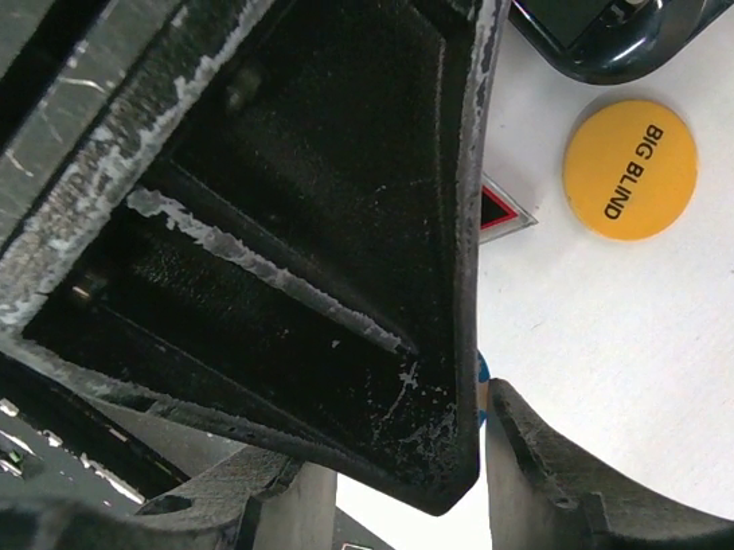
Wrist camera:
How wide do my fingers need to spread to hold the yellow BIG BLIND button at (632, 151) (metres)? 0.048m
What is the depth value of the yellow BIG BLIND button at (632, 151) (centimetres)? 19.9cm
